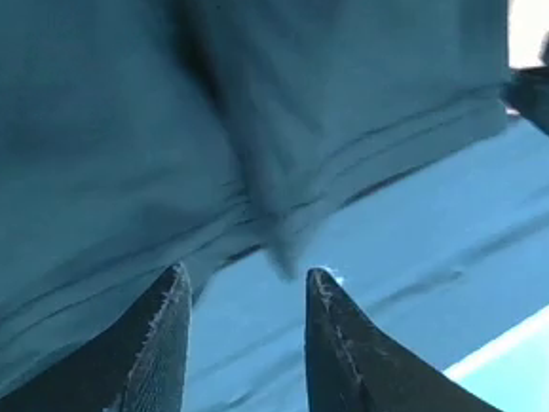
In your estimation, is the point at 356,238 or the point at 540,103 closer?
the point at 540,103

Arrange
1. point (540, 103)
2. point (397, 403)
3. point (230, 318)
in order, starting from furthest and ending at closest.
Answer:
point (230, 318), point (540, 103), point (397, 403)

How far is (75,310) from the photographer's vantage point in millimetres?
200

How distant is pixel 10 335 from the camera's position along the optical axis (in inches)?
7.66

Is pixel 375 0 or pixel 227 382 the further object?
pixel 227 382

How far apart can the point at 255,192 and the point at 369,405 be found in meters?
0.126

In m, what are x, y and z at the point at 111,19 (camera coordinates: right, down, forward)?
(-0.037, -0.042, 0.165)

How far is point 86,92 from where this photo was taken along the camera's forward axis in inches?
6.70

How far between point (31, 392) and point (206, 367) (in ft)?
0.542

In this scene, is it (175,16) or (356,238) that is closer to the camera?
(175,16)

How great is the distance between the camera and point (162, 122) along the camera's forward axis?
18.1 cm

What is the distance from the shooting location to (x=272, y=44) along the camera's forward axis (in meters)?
0.181

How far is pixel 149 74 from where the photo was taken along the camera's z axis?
17.4cm

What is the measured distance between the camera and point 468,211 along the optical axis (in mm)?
281

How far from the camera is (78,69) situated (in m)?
0.167

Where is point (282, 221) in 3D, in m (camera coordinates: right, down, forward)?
(0.002, 0.004, 0.212)

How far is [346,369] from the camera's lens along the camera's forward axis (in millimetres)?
96

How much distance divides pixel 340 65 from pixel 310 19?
2.2 cm

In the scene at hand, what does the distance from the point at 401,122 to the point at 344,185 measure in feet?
0.089

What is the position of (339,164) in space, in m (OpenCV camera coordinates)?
(0.020, -0.013, 0.228)

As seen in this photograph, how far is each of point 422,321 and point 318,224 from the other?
0.089 metres

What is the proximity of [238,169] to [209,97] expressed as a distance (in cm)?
2.4

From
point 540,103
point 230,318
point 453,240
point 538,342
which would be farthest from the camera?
point 538,342
